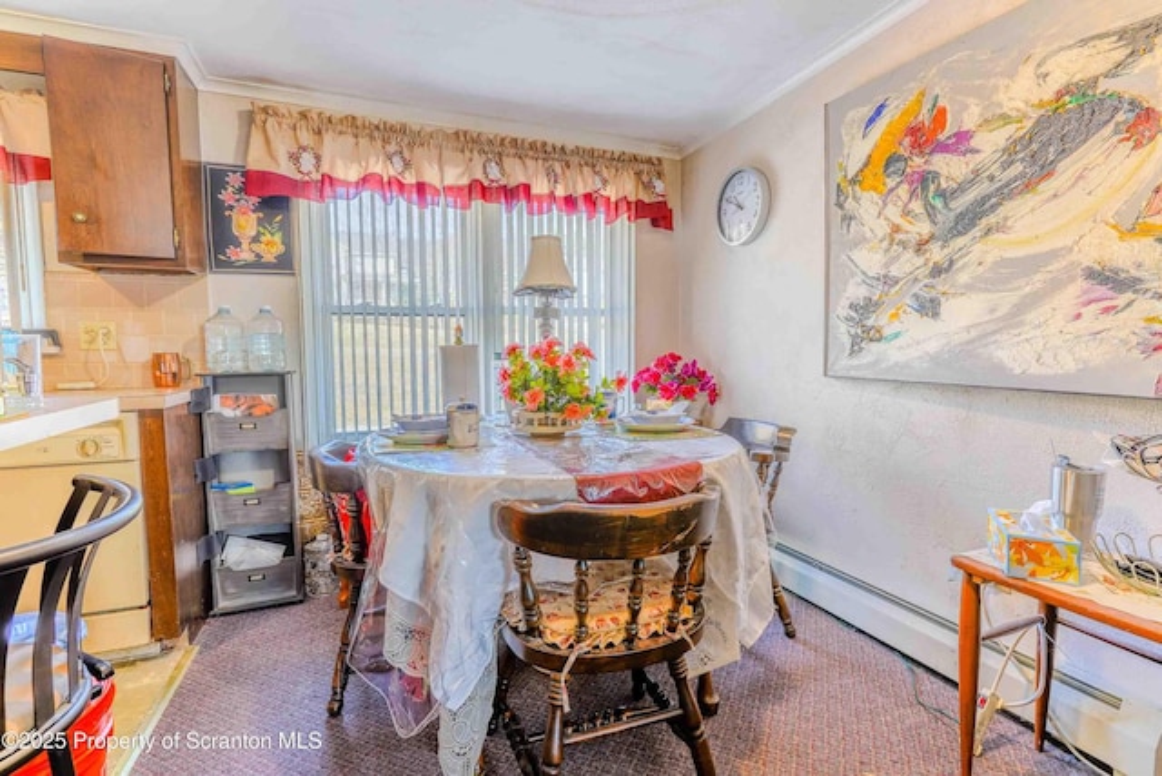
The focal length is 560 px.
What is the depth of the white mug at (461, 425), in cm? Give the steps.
Endpoints: (463, 403), (463, 448)
Actual size ≈ 14.9 cm
Size in pixels = 448 − 403 = 45 px
Distance from the camera = focal length × actual size ÷ size in pixels = 560 × 14.9 ÷ 45 = 185.4 cm
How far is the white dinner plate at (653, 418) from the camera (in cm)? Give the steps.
Endpoints: (620, 417), (687, 419)
Actual size ≈ 25.4 cm
Size in pixels = √((687 − 620)² + (419 − 417)²) = 67 px
Distance from the camera = focal length × actual size ÷ size in pixels = 560 × 25.4 ÷ 67 = 212.3 cm
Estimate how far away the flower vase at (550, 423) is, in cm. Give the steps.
Endpoints: (512, 421), (580, 427)
Actual size ≈ 24.5 cm
Size in pixels = √((580 − 512)² + (427 − 421)²) = 68 px
Distance from the camera = focal length × actual size ÷ size in pixels = 560 × 24.5 ÷ 68 = 201.8 cm
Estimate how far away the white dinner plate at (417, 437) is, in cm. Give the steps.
Endpoints: (381, 435), (447, 437)
Actual size ≈ 22.3 cm
Size in pixels = √((447 − 381)² + (437 − 435)²) = 66 px
Distance from the camera = focal length × actual size ÷ size in pixels = 560 × 22.3 ÷ 66 = 189.2 cm
